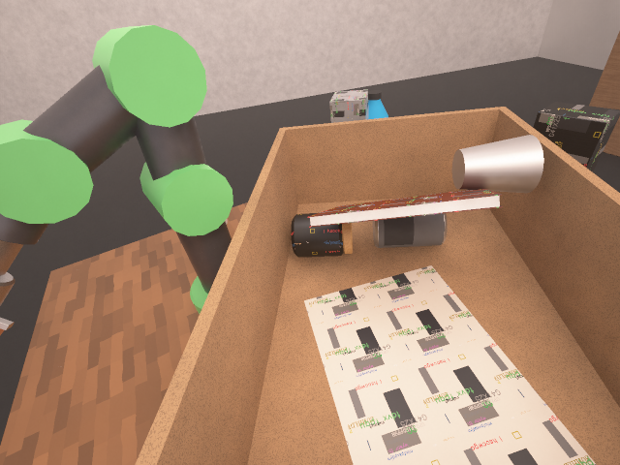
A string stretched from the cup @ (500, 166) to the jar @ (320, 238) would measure twenty-six centimetres.
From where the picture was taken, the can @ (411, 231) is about forty-nine centimetres away.
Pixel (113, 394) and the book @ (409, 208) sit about forty-three centimetres from each other.
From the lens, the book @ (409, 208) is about thirty-five centimetres away.
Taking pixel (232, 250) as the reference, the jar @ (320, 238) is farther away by eighteen centimetres.
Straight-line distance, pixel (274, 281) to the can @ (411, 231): twenty-three centimetres.
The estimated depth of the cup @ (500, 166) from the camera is thirty-nine centimetres.
